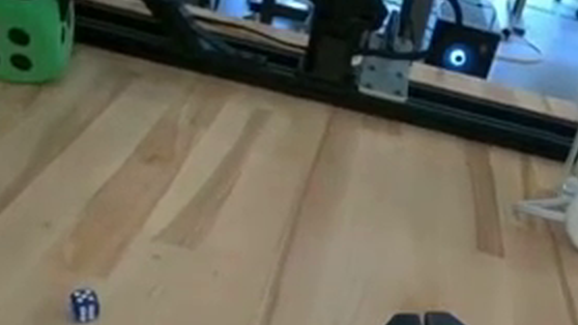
Estimate how far from the lens the die near 9,11 is. Answer in cm.

59

How far apart, point to point, are the die near 9,11 and pixel 67,243? Answer in cm.

24

Quick one: pixel 518,251 or pixel 402,90, which is farther out from the camera?

pixel 402,90

Range to pixel 376,168? Answer in cm.

60

